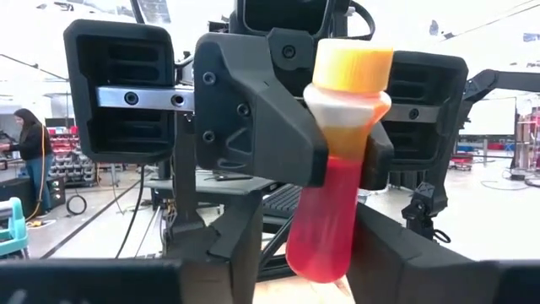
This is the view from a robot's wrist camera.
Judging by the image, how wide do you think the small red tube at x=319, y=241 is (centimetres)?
1.6 centimetres
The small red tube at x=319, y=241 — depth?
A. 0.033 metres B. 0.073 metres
B.
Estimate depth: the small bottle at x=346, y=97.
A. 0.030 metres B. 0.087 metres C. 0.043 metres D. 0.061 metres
D.
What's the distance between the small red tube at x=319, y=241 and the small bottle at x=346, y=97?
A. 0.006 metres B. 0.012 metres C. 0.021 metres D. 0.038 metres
D.
